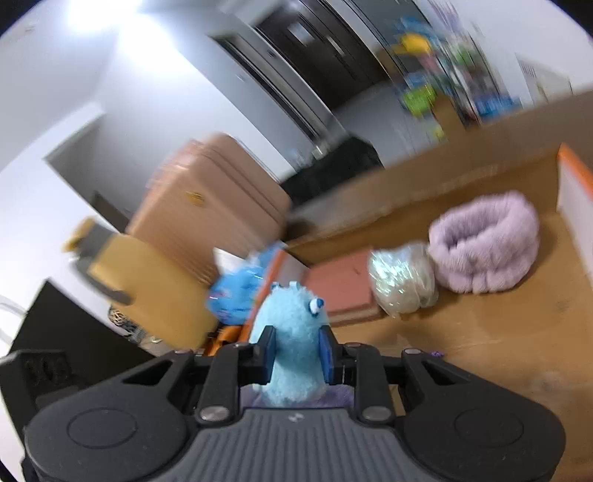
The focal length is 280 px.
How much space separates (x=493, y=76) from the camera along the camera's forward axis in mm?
1056

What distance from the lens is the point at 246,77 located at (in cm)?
256.7

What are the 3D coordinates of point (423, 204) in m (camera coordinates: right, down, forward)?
(0.113, -0.057, 0.225)

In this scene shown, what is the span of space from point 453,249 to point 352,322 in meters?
0.12

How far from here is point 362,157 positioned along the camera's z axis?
0.97m

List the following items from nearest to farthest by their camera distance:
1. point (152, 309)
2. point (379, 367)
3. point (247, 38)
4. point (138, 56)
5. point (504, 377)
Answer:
point (379, 367), point (504, 377), point (152, 309), point (138, 56), point (247, 38)

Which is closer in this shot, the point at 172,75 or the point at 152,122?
the point at 172,75

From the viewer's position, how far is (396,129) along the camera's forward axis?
7.447 ft

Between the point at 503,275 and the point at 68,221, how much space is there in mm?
3034

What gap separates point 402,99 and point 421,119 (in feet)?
1.01

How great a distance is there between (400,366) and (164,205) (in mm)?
447

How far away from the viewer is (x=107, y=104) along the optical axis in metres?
2.29

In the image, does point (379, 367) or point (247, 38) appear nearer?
point (379, 367)

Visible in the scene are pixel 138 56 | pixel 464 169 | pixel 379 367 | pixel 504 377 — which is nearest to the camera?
pixel 379 367

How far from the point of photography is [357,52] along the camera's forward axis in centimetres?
314.8

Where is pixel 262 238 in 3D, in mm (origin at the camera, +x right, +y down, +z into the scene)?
(-56, -48, 448)

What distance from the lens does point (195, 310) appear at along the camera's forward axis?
462 mm

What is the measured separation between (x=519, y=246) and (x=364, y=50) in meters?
4.48

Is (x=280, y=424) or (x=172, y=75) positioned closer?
(x=280, y=424)

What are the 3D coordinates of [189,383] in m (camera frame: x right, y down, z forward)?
(-0.035, 0.038, 0.080)

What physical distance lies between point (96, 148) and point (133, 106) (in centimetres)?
108.7

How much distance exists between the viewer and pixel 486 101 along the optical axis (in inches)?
45.13

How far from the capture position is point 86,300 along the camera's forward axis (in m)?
1.94
